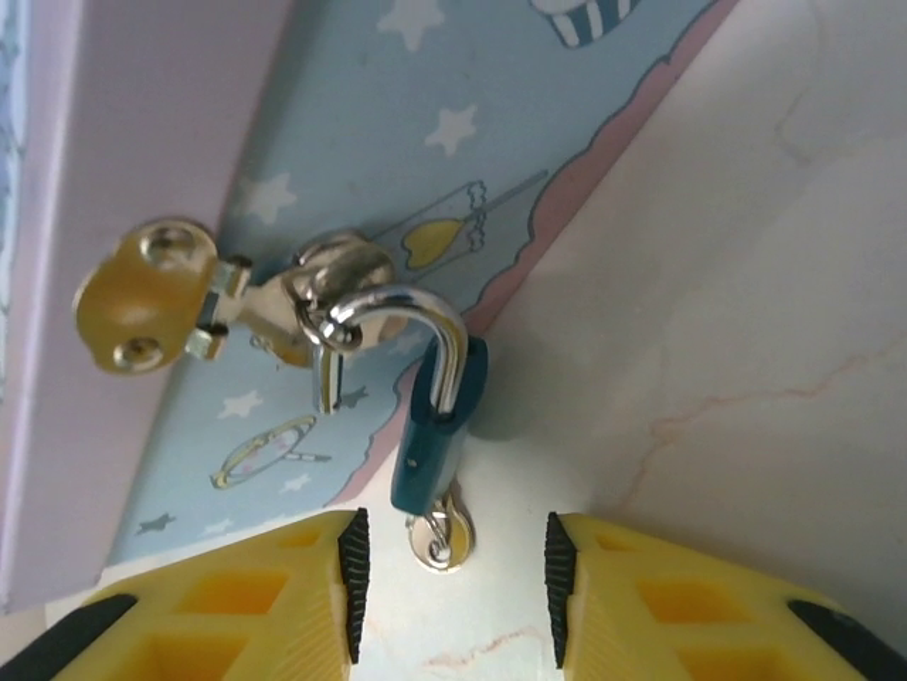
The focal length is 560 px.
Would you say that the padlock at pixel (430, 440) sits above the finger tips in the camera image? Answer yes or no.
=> Yes.
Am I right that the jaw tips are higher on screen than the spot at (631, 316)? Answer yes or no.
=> No.
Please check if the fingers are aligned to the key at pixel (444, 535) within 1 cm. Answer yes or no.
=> no
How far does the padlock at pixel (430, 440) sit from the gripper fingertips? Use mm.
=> That's about 17 mm.
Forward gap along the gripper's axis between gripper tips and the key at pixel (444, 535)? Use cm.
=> 2.0 cm ahead.
